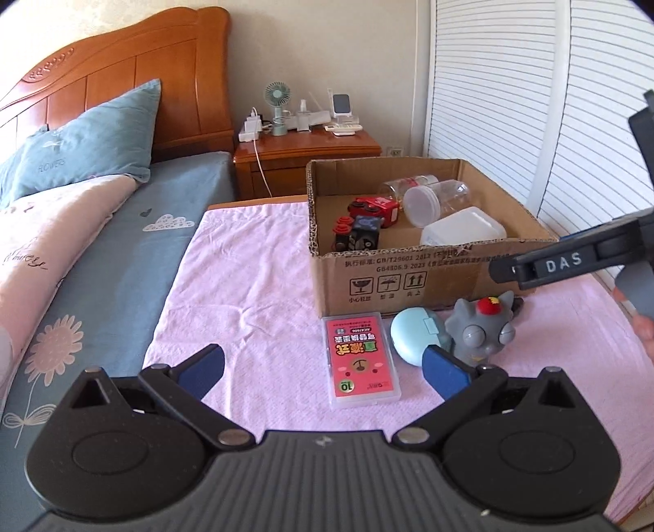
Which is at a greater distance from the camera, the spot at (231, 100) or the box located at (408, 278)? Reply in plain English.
Farther: the spot at (231, 100)
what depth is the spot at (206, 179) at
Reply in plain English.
I'd estimate 31.5 inches.
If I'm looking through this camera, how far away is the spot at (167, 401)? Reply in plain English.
2.8 inches or so.
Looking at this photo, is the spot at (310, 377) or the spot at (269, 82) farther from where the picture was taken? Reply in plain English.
The spot at (269, 82) is further away.
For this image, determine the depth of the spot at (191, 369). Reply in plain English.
4.2 inches or so.
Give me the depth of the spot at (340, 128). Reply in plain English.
39.6 inches.
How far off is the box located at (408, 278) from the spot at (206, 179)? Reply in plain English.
Just about 29.0 inches.
